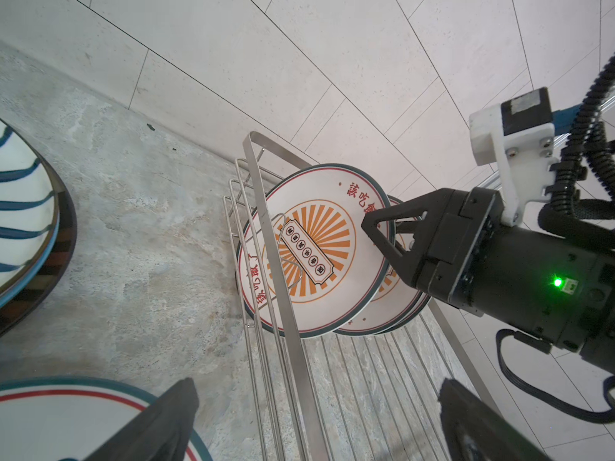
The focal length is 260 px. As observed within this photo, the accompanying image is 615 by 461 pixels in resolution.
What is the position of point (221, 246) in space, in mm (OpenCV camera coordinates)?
(-107, 20, 325)

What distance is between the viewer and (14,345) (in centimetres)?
16.2

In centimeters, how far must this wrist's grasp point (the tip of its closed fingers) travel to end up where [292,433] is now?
19.4

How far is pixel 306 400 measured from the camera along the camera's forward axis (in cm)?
14.7

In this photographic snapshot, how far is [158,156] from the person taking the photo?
349 millimetres

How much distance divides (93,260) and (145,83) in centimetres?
27.2

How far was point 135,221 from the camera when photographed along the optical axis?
270mm

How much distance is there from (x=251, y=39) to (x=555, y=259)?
1.374ft

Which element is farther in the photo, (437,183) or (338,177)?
(437,183)

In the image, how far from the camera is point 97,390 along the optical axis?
0.151 m

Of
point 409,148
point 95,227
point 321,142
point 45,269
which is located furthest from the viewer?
point 409,148

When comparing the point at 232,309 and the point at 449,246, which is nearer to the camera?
the point at 449,246

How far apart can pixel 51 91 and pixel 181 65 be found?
14.8cm

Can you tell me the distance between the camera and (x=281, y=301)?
0.600 feet

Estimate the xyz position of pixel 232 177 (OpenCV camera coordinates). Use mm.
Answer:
(-123, -80, 432)

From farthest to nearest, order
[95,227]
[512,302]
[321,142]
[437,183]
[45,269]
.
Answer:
[437,183], [321,142], [95,227], [45,269], [512,302]

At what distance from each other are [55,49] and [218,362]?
40.0cm

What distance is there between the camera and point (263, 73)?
41.2 centimetres

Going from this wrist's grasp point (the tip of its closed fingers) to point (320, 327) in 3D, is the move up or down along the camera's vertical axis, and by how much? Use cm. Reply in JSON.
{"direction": "down", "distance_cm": 2.4}

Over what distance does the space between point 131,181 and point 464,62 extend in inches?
22.24

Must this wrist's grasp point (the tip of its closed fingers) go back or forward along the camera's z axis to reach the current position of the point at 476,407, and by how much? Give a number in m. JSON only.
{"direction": "back", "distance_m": 0.017}

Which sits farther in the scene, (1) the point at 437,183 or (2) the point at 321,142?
(1) the point at 437,183

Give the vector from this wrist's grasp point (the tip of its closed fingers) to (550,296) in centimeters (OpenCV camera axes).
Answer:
(12.6, -2.4, 3.8)

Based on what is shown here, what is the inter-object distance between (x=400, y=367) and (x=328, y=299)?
27.8cm

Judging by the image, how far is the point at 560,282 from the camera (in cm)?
12.8

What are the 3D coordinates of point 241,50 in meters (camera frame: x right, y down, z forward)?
(-0.093, -0.239, 0.385)

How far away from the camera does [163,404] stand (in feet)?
0.235
